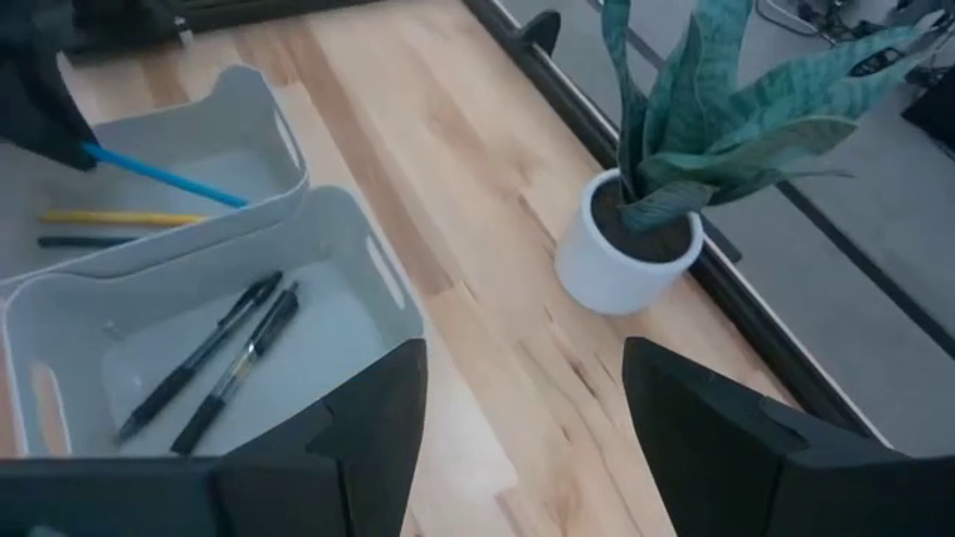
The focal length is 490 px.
Operator: Assuming the lens faces south, is the yellow pencil at pixel (57, 217) east or west of the small potted plant at pixel (714, 136)?
Robot: east
Operator: Suppose the yellow pencil at pixel (57, 217) was accidentally set down in the small potted plant at pixel (714, 136)'s spot. To return it, should it go right or left in this view?
Robot: left
Operator: Which side of the image has the adjoining tray at pixel (105, 330) in it, right or left?
Robot: left
